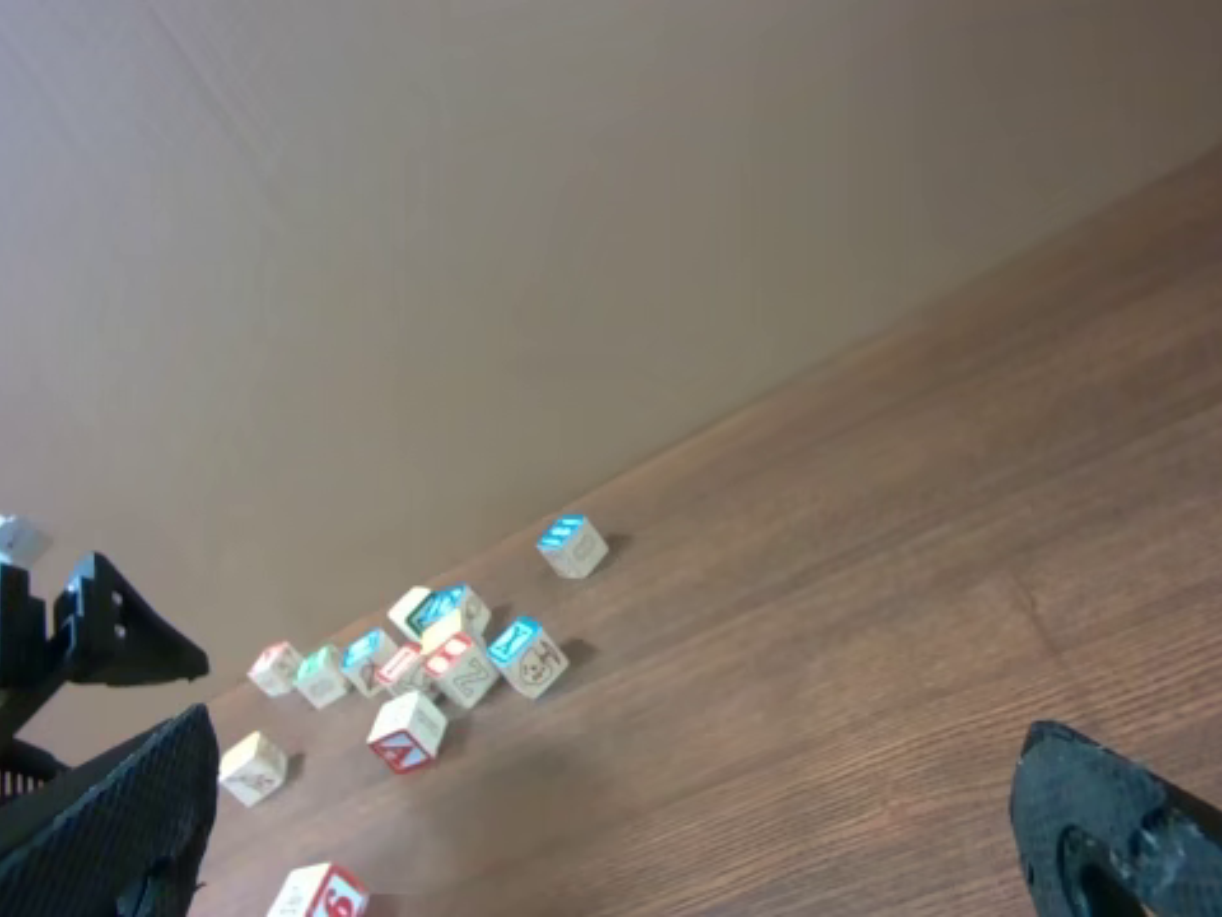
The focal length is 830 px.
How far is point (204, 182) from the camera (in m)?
0.563
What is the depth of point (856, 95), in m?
0.532
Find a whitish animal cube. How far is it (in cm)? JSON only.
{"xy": [406, 734], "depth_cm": 46.5}
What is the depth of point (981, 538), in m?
0.369
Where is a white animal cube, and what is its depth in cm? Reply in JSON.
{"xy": [253, 767], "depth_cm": 54.1}
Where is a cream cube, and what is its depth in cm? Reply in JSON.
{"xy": [276, 666], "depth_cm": 66.5}
